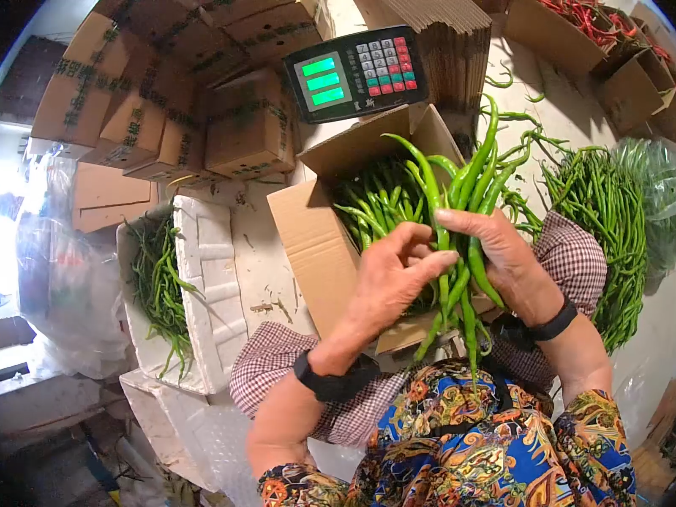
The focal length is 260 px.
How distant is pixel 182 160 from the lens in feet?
1.909

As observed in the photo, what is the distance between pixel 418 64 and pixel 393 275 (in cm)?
37.9

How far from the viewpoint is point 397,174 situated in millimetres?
445

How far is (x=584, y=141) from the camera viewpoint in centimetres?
50.7

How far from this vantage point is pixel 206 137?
24.68 inches

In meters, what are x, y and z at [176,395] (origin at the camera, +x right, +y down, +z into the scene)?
(-0.666, 0.573, 0.787)

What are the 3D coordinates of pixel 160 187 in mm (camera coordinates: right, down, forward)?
(-821, -303, 963)

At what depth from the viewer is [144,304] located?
70.6cm

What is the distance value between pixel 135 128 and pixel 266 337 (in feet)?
1.814

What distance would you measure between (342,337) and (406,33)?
474 millimetres

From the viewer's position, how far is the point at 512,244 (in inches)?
8.30

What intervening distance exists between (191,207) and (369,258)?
61.3 centimetres

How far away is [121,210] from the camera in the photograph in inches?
27.10

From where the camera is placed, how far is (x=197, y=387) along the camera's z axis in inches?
24.40

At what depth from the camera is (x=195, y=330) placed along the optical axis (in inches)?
23.72

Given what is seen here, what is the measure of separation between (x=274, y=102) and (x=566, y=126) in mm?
936

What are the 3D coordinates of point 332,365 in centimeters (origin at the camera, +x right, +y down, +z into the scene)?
(-0.7, 11.3, 24.3)

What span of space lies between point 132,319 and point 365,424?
956mm
